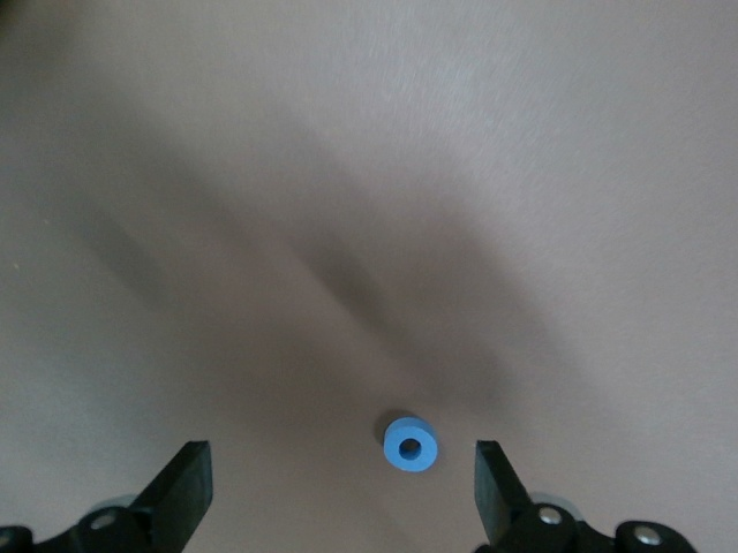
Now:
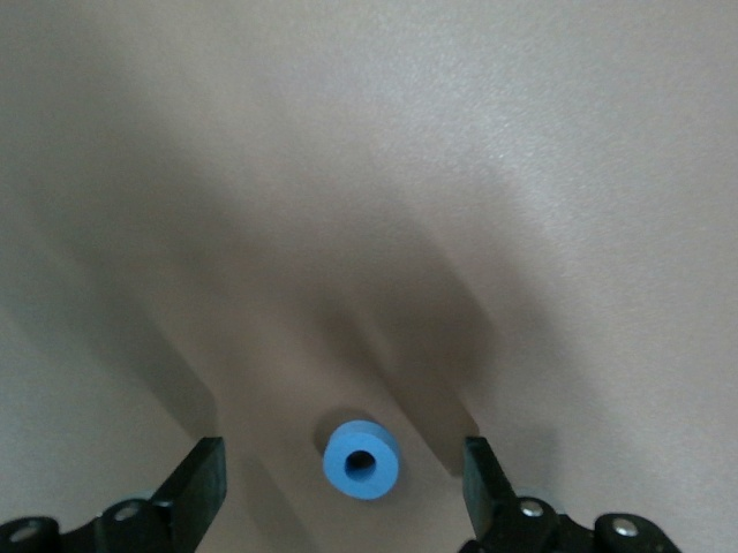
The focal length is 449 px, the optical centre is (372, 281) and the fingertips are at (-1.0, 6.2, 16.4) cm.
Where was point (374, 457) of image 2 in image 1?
[419, 442]
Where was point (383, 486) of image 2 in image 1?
[428, 461]
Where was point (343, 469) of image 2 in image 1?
[398, 452]
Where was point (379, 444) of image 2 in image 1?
[422, 432]
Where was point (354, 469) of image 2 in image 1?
[406, 451]
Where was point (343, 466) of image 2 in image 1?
[397, 450]
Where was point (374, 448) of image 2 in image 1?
[418, 436]
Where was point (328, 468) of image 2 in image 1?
[387, 452]
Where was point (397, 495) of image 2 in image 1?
[438, 467]
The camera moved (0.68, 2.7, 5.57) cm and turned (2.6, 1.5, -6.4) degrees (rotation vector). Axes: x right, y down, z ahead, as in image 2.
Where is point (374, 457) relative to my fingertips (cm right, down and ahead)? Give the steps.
In image 1: (419, 442)
Lens distortion: small
With the camera's turn undone = (419, 442) rotated by (-2.6, -1.5, 6.4) degrees = (388, 469)
Disparity in x = 388 - 374 = 14 px
Pixels from centre = 388 - 372 = 16 px
Depth = (focal length * move right - pixels from centre * move ahead) / disparity = (449 * 0.68 - 16 * 5.57) / 14 = (305.32 - 89.12) / 14 = 216.2 / 14 = 15.4 cm
Right of the camera = (x - centre x) * depth / focal length = (374 - 372) * 15.4 / 449 = 0.1 cm
Down from the camera = (y - centre y) * depth / focal length = (457 - 281) * 15.4 / 449 = 6.0 cm
Offset = (right, down, depth) - fingertips = (0.1, 6.0, 15.4) - (-1.0, 6.2, 16.4) = (1.1, -0.2, -1.0) cm
If I closed now, would that point be between the fingertips? yes
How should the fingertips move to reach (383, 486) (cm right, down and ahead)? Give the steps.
In image 1: (428, 461)
Lens distortion: small
With the camera's turn undone = (428, 461) rotated by (-2.6, -1.5, 6.4) degrees = (395, 489)
Disparity in x = 395 - 383 = 12 px
Pixels from centre = 395 - 372 = 23 px
Depth = (focal length * move right - pixels from centre * move ahead) / disparity = (449 * 0.68 - 23 * 5.57) / 12 = (305.32 - 128.11) / 12 = 177.21 / 12 = 14.8 cm
Right of the camera = (x - centre x) * depth / focal length = (383 - 372) * 14.8 / 449 = 0.4 cm
Down from the camera = (y - centre y) * depth / focal length = (486 - 281) * 14.8 / 449 = 6.8 cm
Offset = (right, down, depth) - fingertips = (0.4, 6.8, 14.8) - (-1.0, 6.2, 16.4) = (1.4, 0.6, -1.6) cm
If I closed now, would that point be between the fingertips? yes
